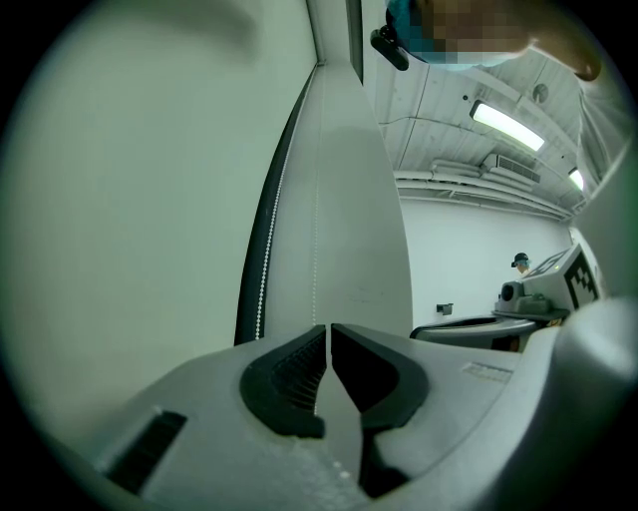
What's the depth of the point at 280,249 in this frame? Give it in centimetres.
Somewhere near 24.9 centimetres.
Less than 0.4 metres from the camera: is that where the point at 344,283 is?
yes
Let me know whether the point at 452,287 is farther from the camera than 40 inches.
yes
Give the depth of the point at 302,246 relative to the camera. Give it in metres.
Its depth is about 0.245 metres.
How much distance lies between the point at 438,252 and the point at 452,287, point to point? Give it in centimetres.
Roughly 46.7 centimetres.
